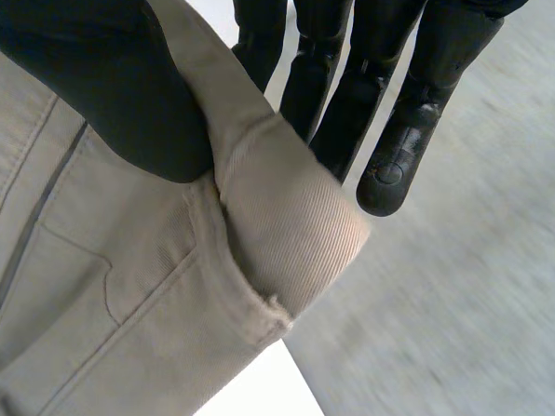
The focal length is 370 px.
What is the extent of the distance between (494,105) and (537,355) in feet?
1.199

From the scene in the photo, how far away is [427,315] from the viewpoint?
0.536m

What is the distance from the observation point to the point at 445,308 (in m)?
0.530

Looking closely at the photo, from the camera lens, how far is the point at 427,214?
22.58 inches

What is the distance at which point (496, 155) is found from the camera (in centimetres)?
55.8

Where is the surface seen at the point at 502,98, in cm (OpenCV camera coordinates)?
(35.2, -17.2, 57.7)

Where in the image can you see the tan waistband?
(280, 218)

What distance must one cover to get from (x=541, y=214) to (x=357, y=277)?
0.271 metres

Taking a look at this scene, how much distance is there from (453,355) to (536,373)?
94 mm

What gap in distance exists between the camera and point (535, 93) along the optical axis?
1.838ft

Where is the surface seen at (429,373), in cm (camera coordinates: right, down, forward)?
(21.2, 23.1, 51.5)

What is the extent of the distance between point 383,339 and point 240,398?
232mm

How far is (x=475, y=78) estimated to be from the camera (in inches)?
23.69

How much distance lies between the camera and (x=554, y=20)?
1.899 ft

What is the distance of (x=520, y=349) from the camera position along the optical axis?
0.484 metres
